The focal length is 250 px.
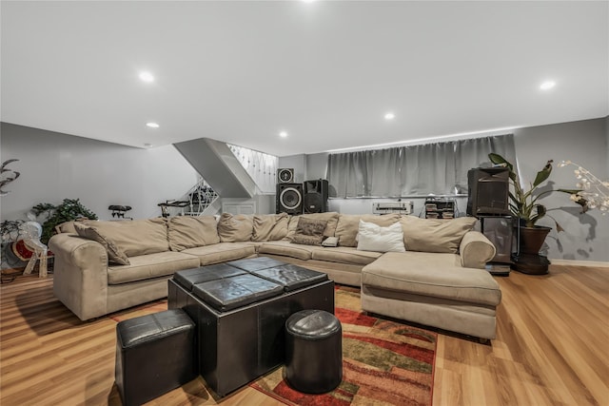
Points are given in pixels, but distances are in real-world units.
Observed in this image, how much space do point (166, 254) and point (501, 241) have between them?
451 cm

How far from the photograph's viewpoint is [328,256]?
2.93 m

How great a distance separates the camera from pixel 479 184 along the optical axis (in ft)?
11.7

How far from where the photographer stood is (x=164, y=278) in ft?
8.17

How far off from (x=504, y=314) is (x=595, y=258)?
302 centimetres

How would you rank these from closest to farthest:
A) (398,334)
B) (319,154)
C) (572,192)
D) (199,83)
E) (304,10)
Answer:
(304,10), (398,334), (199,83), (572,192), (319,154)

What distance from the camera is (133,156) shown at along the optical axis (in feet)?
17.7

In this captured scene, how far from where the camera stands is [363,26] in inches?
67.3

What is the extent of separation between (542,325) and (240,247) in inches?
118

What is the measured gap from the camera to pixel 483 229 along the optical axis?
3797 mm

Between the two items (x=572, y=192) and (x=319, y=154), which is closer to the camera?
(x=572, y=192)

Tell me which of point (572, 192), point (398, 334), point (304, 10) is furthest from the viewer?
point (572, 192)

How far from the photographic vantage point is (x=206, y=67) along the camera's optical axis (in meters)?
2.20

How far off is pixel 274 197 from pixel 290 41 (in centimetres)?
445

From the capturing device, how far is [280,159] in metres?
6.52

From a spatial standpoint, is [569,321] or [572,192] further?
[572,192]

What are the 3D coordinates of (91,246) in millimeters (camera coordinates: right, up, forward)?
(-1760, -362, 2074)

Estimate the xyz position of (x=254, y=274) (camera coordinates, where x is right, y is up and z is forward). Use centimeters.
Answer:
(-36, -51, 179)

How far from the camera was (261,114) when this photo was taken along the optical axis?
3387 mm

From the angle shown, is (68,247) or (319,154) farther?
(319,154)

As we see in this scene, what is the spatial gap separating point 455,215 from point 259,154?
4243mm

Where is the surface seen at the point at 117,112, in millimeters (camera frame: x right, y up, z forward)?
(-2422, 1171, 3246)

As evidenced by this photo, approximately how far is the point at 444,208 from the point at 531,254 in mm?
1308
